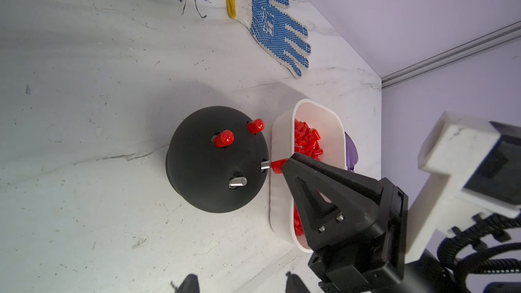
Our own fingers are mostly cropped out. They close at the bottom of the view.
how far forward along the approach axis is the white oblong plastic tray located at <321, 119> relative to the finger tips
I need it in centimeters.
35.1 centimeters
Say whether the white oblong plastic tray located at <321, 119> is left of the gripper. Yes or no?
No
